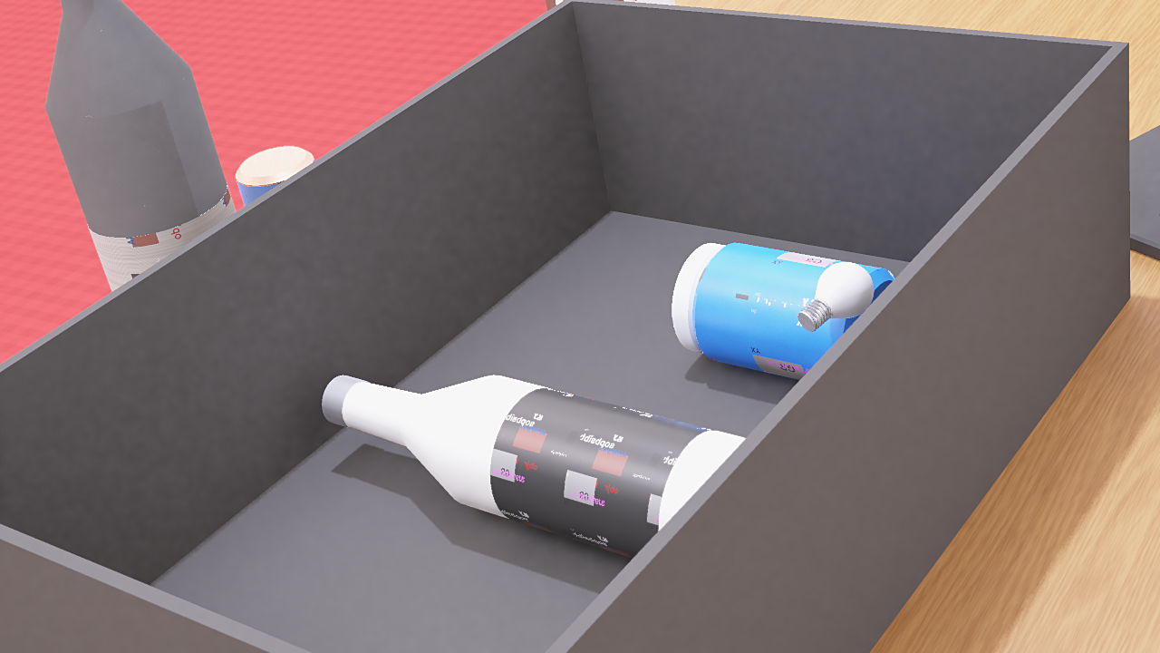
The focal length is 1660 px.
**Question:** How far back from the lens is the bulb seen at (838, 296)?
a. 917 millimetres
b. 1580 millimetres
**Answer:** a

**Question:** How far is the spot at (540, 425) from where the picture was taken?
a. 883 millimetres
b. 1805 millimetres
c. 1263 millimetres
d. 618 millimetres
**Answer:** a

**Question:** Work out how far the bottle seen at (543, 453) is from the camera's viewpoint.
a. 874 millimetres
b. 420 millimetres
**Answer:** a

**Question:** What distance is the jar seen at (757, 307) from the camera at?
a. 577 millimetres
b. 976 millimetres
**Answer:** b

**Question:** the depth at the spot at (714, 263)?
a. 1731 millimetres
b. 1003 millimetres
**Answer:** b

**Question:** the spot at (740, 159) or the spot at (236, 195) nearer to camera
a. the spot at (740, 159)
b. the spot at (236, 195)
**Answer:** a

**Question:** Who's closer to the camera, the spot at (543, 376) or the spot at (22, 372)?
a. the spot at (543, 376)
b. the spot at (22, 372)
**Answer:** b

